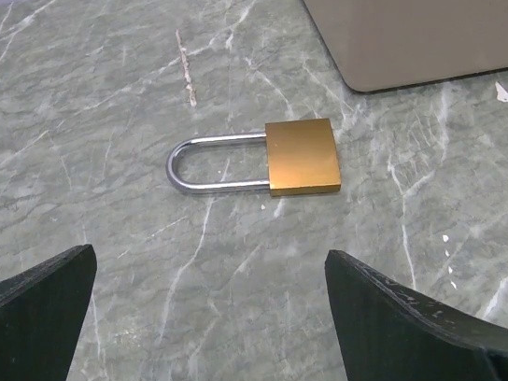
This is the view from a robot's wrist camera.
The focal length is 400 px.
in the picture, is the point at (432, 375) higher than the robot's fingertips no
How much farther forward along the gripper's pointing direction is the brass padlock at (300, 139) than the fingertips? about 5.0 in
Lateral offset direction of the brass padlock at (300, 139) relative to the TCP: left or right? right
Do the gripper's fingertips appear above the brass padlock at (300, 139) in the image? no
